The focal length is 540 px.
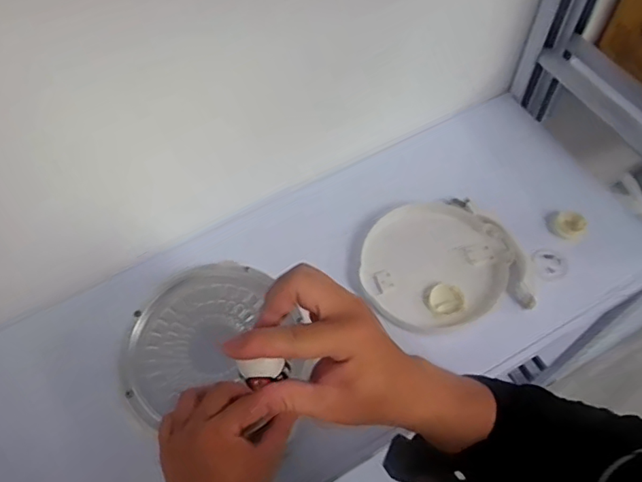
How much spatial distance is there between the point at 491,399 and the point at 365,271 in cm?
38.2

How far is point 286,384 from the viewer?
13.84 inches

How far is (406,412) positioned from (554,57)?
0.733m

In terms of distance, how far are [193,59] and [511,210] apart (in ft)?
1.941

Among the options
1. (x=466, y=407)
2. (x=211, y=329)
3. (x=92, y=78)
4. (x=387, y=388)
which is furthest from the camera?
(x=92, y=78)

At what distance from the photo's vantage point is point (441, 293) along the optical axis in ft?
2.519

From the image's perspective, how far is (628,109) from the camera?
821mm

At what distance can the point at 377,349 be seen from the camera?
0.362 meters

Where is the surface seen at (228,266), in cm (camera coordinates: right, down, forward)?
(-10.0, 2.7, 58.4)

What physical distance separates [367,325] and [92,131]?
538 millimetres

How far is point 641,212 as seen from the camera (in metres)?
1.479

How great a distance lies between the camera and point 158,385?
1.762ft

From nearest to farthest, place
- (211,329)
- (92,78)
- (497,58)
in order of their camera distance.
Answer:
(211,329)
(92,78)
(497,58)

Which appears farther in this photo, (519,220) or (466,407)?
(519,220)

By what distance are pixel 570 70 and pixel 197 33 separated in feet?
1.931

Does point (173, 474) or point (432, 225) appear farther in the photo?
point (432, 225)

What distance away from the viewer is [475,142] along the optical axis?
3.226 ft

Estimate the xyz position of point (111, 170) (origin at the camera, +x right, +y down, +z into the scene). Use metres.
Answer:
(-0.291, -0.098, 0.752)

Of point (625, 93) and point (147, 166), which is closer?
point (147, 166)

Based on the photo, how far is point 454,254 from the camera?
81.4 centimetres

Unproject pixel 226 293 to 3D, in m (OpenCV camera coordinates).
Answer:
(-0.102, 0.056, 0.588)

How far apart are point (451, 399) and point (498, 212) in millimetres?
640

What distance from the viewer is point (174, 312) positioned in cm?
57.9
